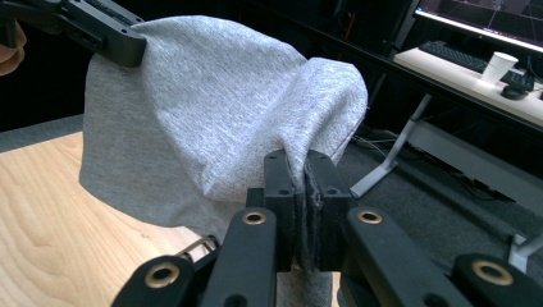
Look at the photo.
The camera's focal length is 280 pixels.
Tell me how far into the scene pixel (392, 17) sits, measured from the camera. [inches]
63.4
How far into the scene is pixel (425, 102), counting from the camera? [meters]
1.392
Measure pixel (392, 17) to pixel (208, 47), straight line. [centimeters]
177.3
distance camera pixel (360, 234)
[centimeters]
6.3
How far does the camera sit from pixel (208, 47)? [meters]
0.176
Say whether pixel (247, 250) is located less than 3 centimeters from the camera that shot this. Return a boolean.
false
